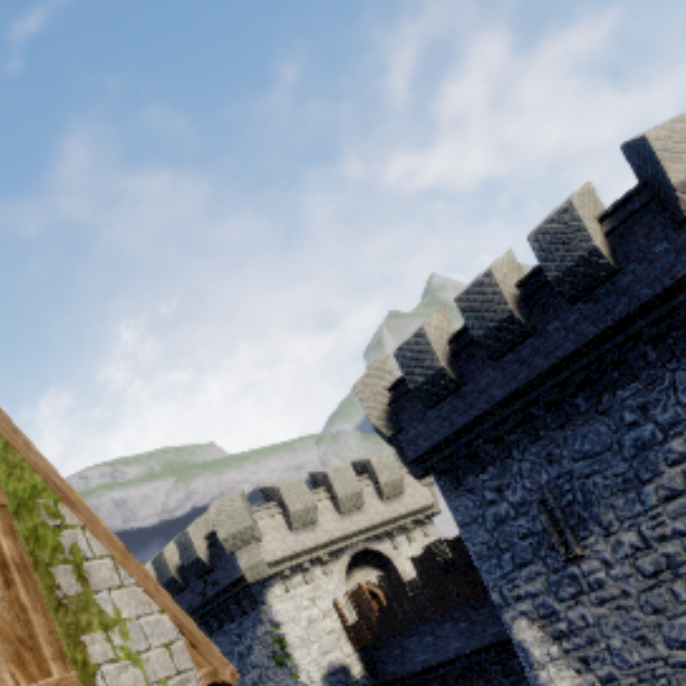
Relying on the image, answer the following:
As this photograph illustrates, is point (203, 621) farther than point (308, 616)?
Yes

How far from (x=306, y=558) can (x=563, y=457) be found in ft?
46.4

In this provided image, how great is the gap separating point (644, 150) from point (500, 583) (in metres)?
11.3

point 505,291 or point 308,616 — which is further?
point 308,616

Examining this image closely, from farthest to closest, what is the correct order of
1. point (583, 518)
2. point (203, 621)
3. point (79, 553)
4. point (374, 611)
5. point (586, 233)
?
point (203, 621) > point (374, 611) > point (583, 518) > point (586, 233) > point (79, 553)

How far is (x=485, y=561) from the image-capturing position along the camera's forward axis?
70.5ft

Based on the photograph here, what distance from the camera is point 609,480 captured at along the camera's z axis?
18581mm

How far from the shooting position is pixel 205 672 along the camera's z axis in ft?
14.7

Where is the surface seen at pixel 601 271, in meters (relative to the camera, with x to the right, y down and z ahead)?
(5.51, -1.40, 17.55)

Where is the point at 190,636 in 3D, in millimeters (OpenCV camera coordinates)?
(-899, 1737, 4544)

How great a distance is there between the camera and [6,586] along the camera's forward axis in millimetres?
3717

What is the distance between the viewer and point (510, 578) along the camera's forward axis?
68.5ft

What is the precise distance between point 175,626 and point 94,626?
0.67m

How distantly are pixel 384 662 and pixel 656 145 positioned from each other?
20719mm

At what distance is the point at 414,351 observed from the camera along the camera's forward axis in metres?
21.4

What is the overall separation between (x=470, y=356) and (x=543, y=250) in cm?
354

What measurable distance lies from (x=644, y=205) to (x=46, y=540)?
15569 mm

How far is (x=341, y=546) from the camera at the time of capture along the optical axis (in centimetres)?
3174

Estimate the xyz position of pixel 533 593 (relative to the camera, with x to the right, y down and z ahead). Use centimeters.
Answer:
(506, 668, 2039)

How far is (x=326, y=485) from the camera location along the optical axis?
107ft

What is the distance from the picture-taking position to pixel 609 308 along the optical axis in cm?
1783

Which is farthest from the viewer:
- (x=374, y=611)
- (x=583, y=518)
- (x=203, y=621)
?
(x=203, y=621)

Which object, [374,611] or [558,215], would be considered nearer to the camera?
[558,215]
